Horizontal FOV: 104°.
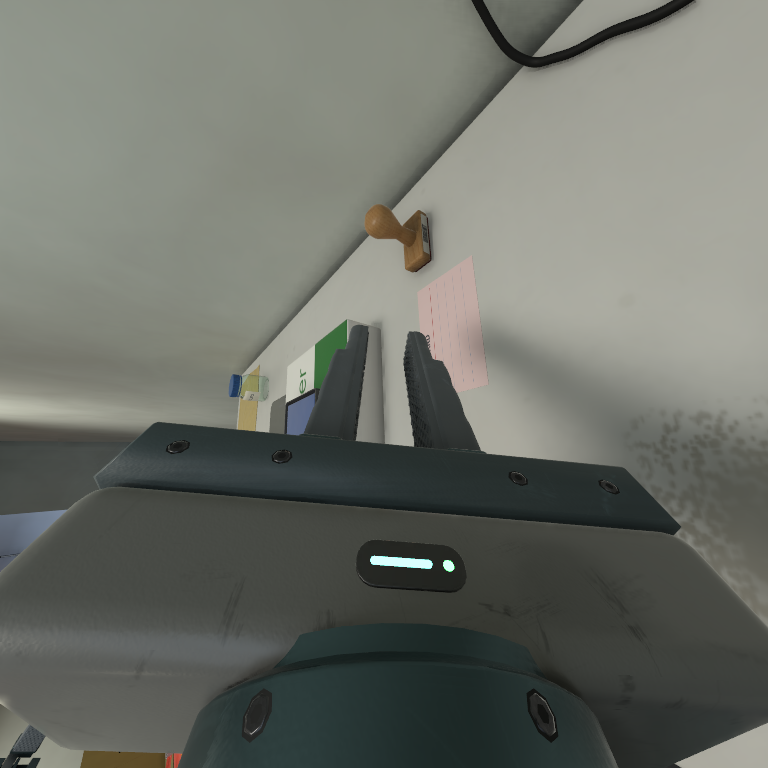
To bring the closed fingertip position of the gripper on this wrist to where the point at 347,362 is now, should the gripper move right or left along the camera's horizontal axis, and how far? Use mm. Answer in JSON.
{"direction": "left", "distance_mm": 19}

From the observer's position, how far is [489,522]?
6.2 cm

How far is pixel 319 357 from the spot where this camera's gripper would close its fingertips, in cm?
22.9

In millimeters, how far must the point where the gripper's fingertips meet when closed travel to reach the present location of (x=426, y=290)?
152

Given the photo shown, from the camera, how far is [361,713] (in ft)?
0.10

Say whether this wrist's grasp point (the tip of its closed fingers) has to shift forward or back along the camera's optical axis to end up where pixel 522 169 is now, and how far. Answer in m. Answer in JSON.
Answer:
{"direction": "forward", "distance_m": 0.044}

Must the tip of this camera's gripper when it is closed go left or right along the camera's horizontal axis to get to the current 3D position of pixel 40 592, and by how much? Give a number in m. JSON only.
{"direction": "left", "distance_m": 0.050}

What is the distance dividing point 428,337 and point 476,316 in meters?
0.06

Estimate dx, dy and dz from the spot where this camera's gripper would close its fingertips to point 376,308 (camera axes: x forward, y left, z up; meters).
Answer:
(0.203, 0.012, 0.076)

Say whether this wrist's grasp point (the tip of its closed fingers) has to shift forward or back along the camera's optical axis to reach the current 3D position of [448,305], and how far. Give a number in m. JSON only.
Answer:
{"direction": "forward", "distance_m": 0.093}

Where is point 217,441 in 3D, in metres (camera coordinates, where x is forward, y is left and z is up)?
(0.073, 0.041, -0.014)

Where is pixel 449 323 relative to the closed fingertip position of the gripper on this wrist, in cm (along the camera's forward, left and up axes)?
(8.9, -6.3, 3.3)

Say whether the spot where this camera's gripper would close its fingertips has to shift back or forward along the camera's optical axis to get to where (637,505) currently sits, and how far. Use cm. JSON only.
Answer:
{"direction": "back", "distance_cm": 13.4}

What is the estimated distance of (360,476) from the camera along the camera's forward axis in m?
0.07

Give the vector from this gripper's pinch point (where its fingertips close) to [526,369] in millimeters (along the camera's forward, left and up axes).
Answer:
(20, -106, -16)

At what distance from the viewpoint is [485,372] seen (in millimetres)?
255

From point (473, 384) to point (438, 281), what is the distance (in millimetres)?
123

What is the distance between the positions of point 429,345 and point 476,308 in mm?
63

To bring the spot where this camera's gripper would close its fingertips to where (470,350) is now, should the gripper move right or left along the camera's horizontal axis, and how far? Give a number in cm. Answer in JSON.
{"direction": "right", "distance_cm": 7.6}

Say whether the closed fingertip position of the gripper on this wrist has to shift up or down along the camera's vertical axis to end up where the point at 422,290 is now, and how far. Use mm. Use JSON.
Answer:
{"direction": "up", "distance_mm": 78}
